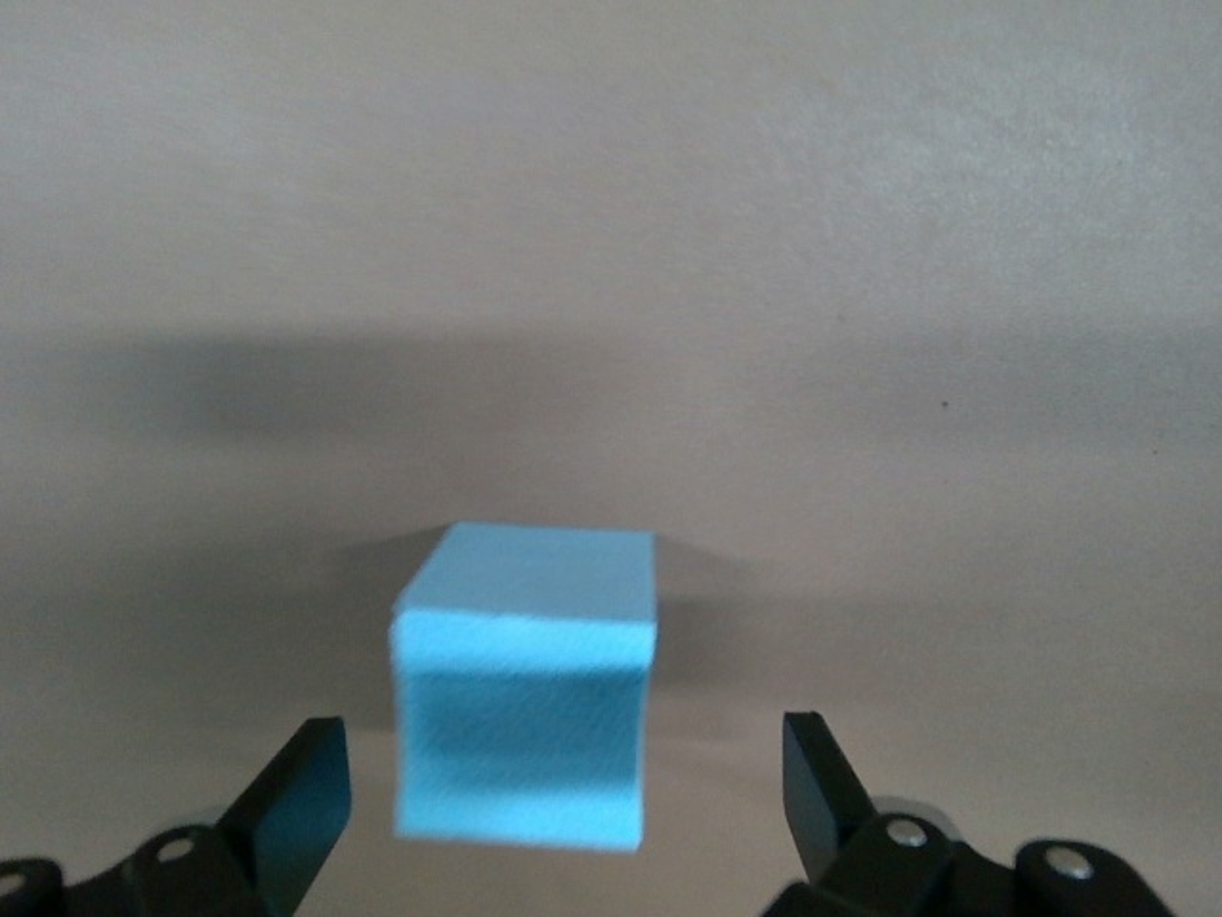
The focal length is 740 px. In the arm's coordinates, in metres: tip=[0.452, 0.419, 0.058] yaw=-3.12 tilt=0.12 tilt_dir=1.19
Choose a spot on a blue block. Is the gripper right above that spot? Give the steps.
Blue block: at (526, 692)
Going straight down, the gripper lands at: (567, 730)
Error right in the picture ≈ -0.008 m
Error up in the picture ≈ 0.013 m
Picture right, in the arm's axes = (cos(yaw), sin(yaw)) = (cos(-3.12), sin(-3.12)) = (-1.000, -0.022)
Picture up, in the arm's axes = (-sin(yaw), cos(yaw)) = (0.022, -1.000)
Move = error right * picture right + error up * picture up = -0.008 * (-1.000, -0.022) + 0.013 * (0.022, -1.000) = (0.008, -0.013) m
Goal = tip + move = (0.452, 0.419) + (0.008, -0.013) = (0.460, 0.406) m
Distance to move = sqrt(0.008^2 + (-0.013)^2) = 0.015 m
Lined up (within 0.02 m)? 0.015 < 0.02, so yes
